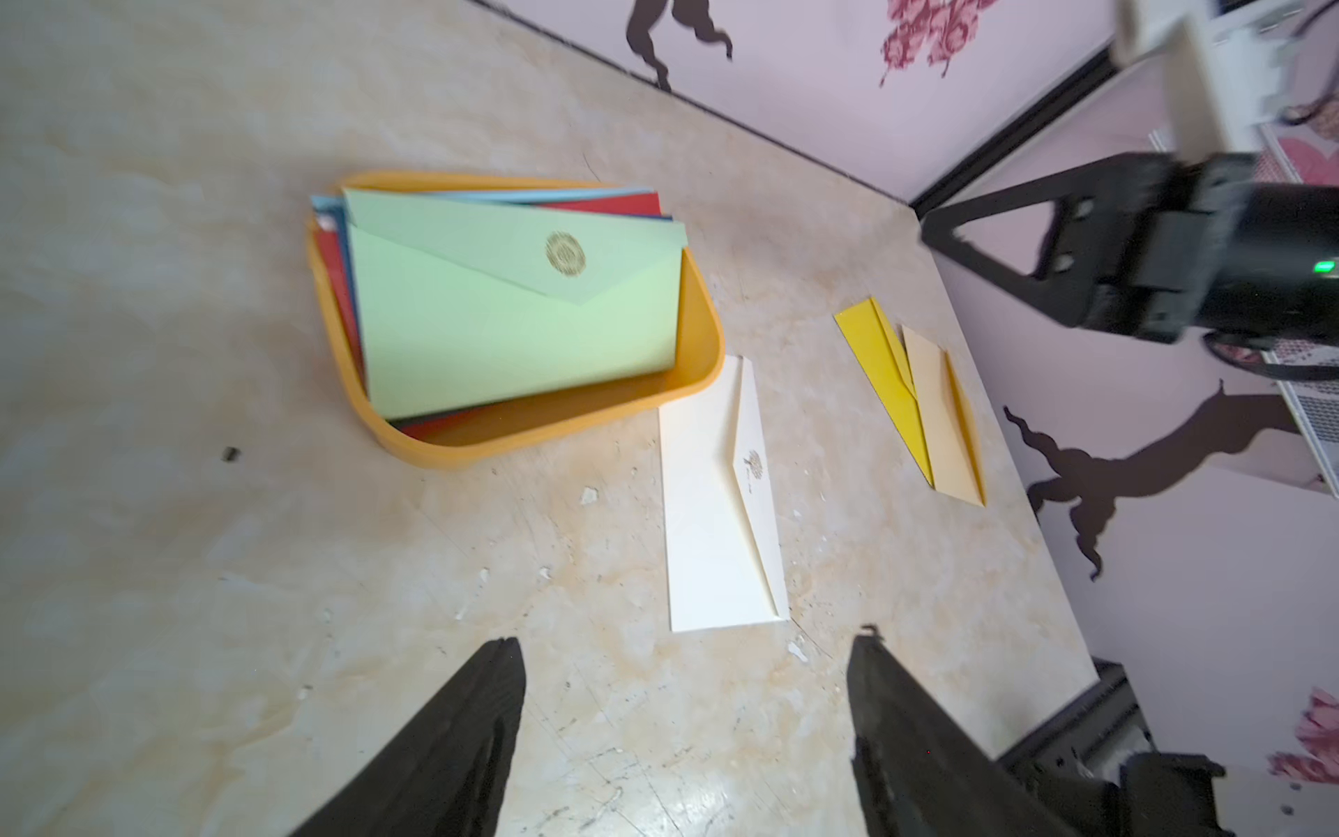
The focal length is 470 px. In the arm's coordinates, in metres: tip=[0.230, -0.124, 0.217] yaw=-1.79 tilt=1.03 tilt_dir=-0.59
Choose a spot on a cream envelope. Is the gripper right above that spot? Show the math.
Cream envelope: at (722, 545)
Where the gripper would land: (478, 655)
Offset right in the image ≈ 0.171 m
Offset up in the image ≈ 0.071 m
Image right, in the arm's axes = (cos(yaw), sin(yaw)) = (cos(-1.79), sin(-1.79)) = (-0.217, -0.976)
Image up, in the arm's axes = (-sin(yaw), cos(yaw)) = (0.976, -0.217)
Move = offset right × image right + offset up × image up = 0.171 × (-0.217, -0.976) + 0.071 × (0.976, -0.217) = (0.032, -0.182) m
Target = tip + move = (0.230, -0.124) + (0.032, -0.182) = (0.262, -0.306) m
Length of the move = √(0.032² + (-0.182)²) = 0.185 m
Lined up (within 0.02 m)? 0.185 ≥ 0.02, so no
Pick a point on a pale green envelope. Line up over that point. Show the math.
Pale green envelope: at (499, 329)
Where the gripper would land: (478, 655)
Offset right in the image ≈ -0.025 m (measured parallel to the ground, though from here the point appears right of the landing spot)
Offset up in the image ≈ 0.159 m
Image right, in the arm's axes = (cos(yaw), sin(yaw)) = (cos(-1.79), sin(-1.79)) = (-0.217, -0.976)
Image up, in the arm's axes = (-sin(yaw), cos(yaw)) = (0.976, -0.217)
Move = offset right × image right + offset up × image up = -0.025 × (-0.217, -0.976) + 0.159 × (0.976, -0.217) = (0.161, -0.010) m
Target = tip + move = (0.230, -0.124) + (0.161, -0.010) = (0.391, -0.134) m
Length of the move = √(0.161² + (-0.010)²) = 0.161 m
Already lined up (within 0.02 m)? 0.161 ≥ 0.02, so no
